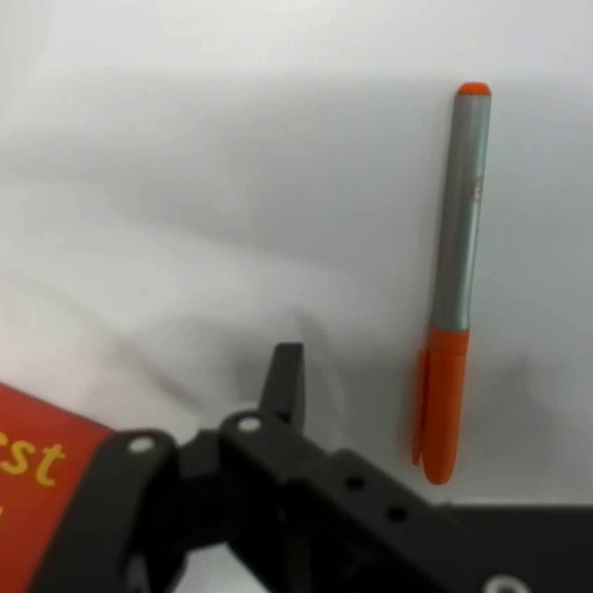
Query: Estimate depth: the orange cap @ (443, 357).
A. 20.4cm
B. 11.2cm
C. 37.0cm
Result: A.
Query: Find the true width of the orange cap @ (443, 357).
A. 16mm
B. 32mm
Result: A.
